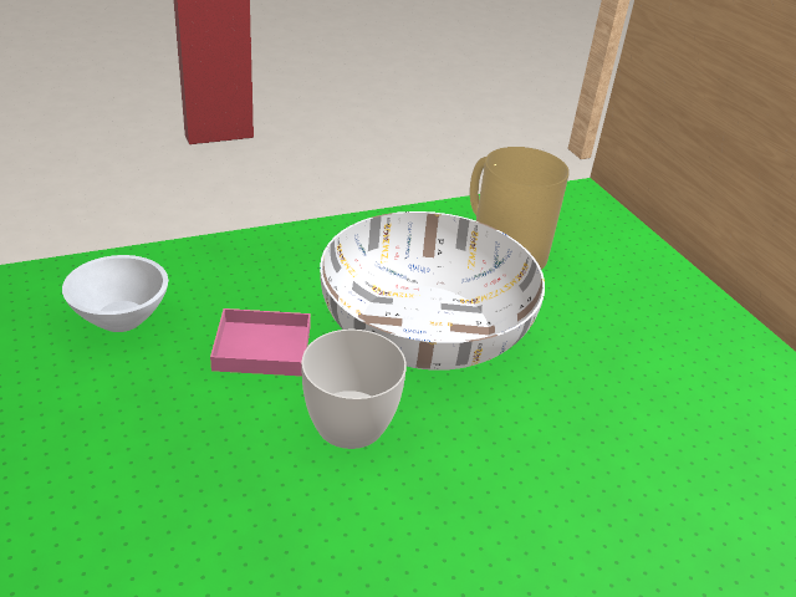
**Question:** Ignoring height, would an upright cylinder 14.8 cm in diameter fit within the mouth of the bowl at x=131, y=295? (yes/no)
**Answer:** No

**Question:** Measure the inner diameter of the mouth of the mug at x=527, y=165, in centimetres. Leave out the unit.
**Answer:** 8.4

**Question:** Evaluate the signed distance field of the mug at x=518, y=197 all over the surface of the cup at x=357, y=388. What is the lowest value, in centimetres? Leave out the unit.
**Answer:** 23.8

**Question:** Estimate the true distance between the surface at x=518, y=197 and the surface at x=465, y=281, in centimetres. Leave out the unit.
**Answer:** 10.1

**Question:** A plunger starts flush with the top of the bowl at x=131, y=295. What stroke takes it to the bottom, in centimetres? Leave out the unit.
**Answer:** 3.6

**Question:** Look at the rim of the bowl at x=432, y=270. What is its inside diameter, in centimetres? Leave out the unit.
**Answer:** 20.5

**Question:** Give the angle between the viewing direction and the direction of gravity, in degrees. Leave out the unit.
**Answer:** 53

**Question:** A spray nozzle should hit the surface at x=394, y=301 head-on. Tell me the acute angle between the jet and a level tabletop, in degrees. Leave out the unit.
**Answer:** 90

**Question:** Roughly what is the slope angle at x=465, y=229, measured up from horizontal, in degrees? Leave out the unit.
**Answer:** 83

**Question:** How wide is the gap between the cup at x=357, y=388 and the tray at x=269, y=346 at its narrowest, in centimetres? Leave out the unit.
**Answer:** 3.4

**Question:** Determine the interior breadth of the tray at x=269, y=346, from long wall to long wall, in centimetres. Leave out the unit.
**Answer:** 6.7

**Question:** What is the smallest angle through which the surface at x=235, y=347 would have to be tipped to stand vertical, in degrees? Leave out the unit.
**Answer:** 90

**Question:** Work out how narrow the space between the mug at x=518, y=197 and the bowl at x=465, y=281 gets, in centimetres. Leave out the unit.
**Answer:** 2.3

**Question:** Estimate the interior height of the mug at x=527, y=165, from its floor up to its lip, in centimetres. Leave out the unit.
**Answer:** 10.7

